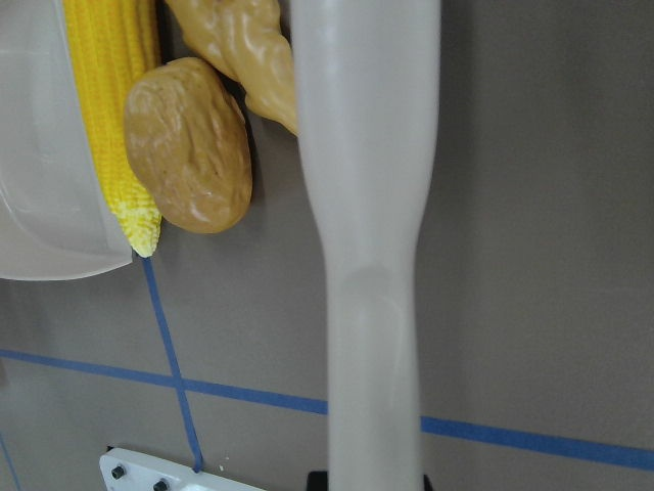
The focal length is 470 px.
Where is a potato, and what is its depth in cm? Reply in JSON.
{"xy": [185, 125], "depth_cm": 23.2}
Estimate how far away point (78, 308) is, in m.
0.425
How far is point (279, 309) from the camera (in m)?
0.297
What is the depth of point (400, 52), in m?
0.123
